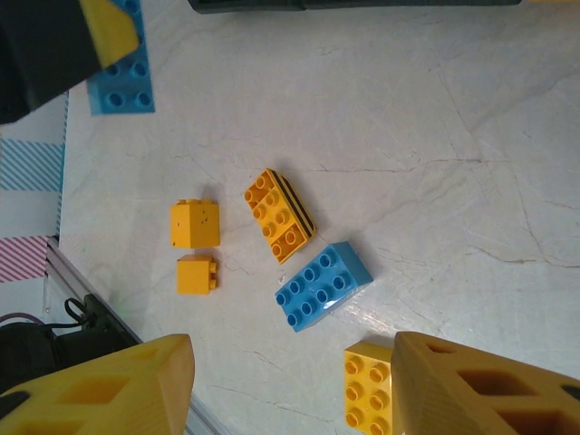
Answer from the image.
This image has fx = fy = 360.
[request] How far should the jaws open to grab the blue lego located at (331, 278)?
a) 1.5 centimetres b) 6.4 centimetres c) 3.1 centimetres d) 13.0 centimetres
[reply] c
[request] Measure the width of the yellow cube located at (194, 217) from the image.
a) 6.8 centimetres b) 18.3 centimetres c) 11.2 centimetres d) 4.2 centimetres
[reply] d
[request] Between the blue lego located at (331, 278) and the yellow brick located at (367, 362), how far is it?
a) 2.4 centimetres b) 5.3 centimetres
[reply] b
